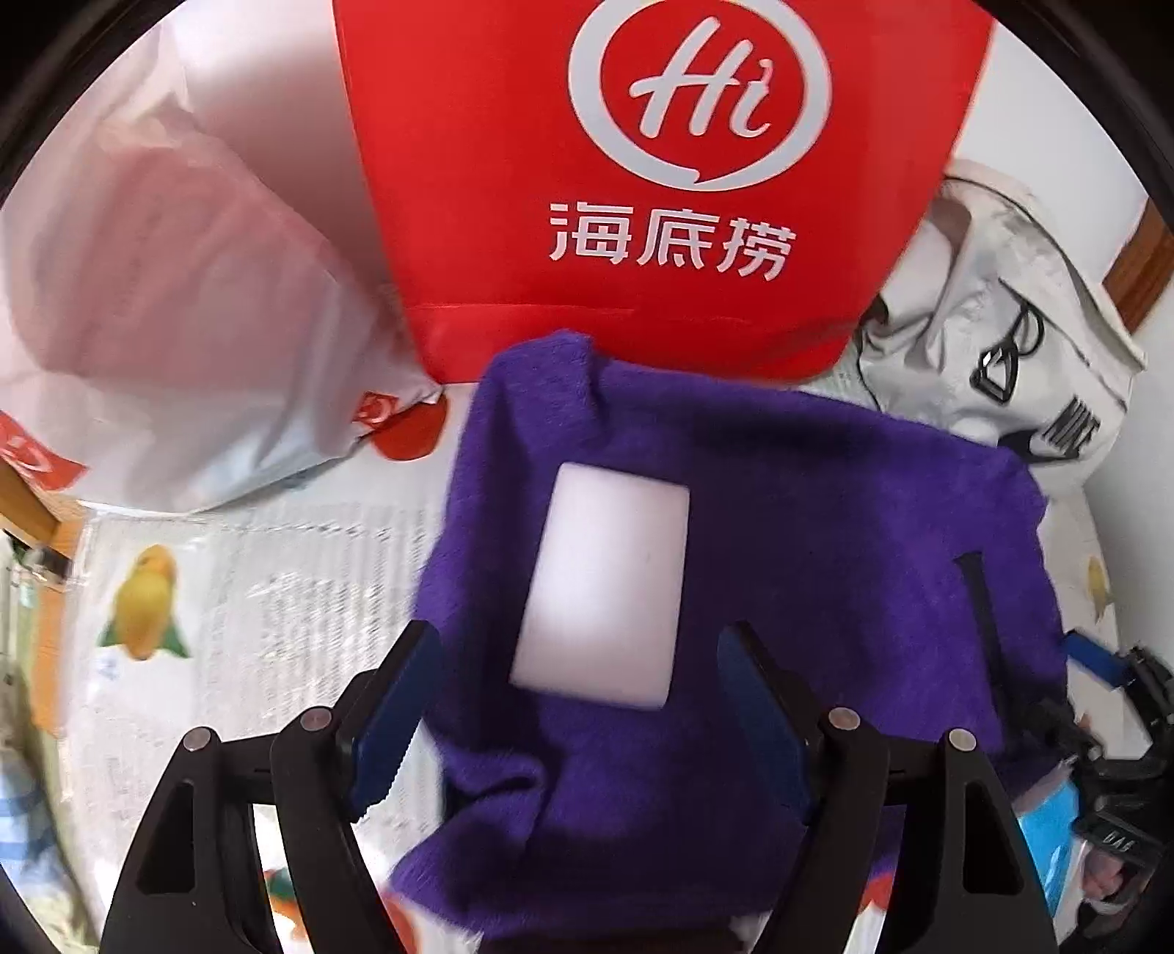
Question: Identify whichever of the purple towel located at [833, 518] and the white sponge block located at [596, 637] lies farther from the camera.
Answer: the purple towel

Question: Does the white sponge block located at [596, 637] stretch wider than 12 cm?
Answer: no

